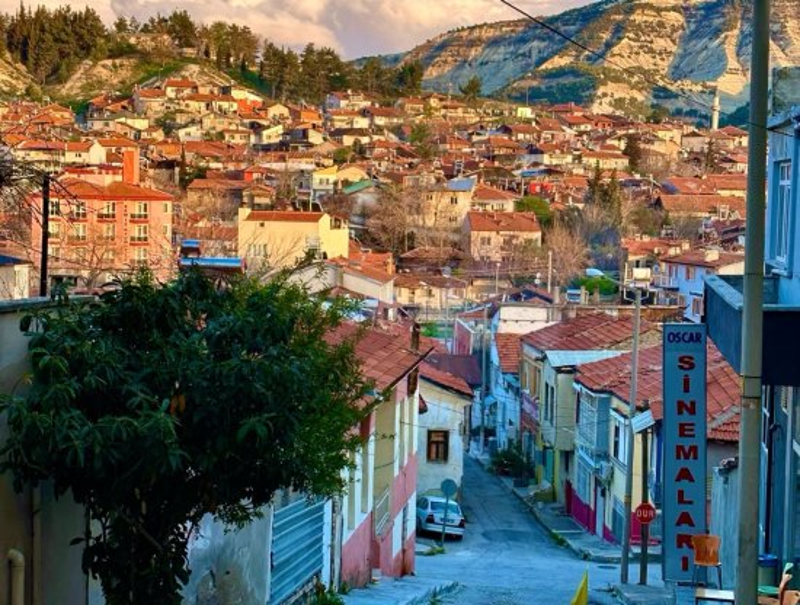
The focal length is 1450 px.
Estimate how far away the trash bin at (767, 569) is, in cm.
1357.8
